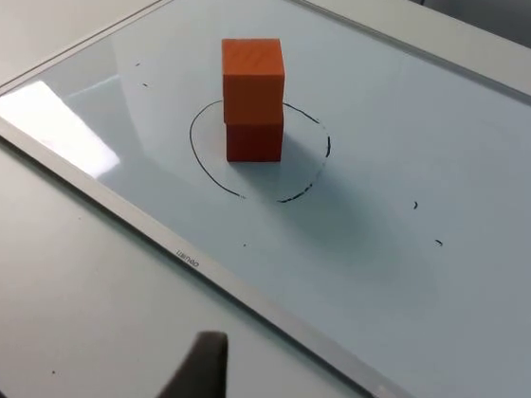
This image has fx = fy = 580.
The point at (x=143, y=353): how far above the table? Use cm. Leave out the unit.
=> 0.0
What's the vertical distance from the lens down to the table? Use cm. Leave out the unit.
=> 38.0
